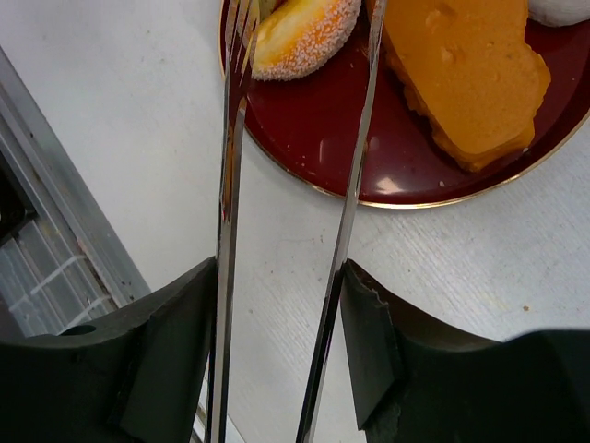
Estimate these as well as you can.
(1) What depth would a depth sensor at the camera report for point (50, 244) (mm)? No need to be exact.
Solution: ~363 millimeters.
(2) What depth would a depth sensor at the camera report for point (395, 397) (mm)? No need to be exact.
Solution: ~70 millimeters.
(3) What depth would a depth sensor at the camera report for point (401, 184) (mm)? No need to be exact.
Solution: ~290 millimeters.
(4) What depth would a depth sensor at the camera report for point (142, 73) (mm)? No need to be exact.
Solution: ~348 millimeters.
